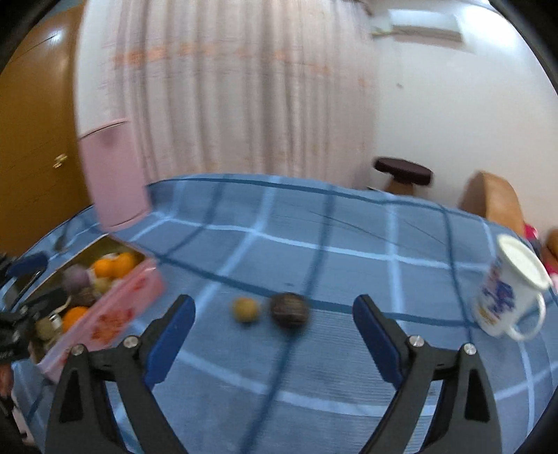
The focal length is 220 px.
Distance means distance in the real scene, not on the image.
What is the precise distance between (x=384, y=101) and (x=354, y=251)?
2.444 metres

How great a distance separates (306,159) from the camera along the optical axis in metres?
1.568

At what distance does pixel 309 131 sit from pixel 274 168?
0.432m

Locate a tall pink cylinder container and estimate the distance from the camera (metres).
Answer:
(113, 174), 0.323 metres

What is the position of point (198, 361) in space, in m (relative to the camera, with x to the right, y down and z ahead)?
(-0.066, 0.108, 0.160)

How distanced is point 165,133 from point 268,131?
2.245 feet

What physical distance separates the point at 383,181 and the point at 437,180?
67.8 centimetres

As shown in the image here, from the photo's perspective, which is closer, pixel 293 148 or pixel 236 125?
pixel 236 125

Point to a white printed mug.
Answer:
[506, 288]

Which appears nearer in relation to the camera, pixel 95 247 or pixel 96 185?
pixel 95 247

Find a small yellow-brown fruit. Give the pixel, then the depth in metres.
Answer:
(246, 309), 0.191 metres

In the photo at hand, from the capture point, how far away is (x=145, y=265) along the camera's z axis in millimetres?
204

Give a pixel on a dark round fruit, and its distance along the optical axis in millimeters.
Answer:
[289, 309], 182 millimeters

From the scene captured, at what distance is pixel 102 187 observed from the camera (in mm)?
322

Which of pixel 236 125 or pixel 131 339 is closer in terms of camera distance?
pixel 131 339

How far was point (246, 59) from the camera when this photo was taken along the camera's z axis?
93.3 centimetres

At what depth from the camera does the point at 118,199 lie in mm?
350

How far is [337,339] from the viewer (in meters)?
0.177

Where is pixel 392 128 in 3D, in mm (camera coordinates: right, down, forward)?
(1350, -1239, 1883)

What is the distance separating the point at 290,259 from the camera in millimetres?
279

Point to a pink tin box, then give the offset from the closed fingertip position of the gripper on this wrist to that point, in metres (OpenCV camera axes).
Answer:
(114, 315), offset (-0.164, 0.043, 0.037)

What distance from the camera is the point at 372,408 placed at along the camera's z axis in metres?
0.114
